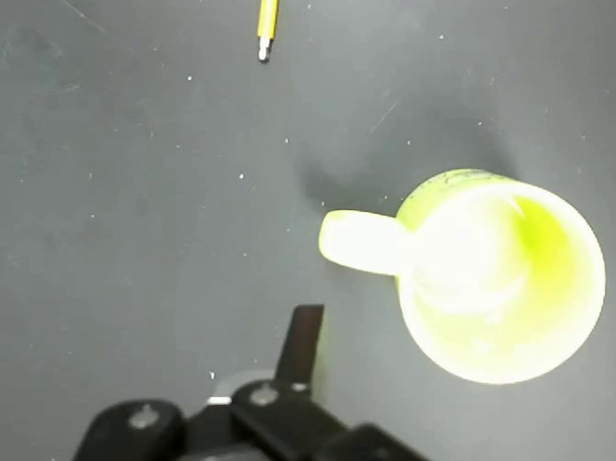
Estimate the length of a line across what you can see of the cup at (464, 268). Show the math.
Actual span: about 7.9 cm
Edge pixels: (407, 328), (542, 188)
Span in the image = sqrt((542 - 407)^2 + (328 - 188)^2) = 194 px
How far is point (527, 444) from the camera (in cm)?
40.2
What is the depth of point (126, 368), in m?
0.38
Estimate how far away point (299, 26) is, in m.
0.35
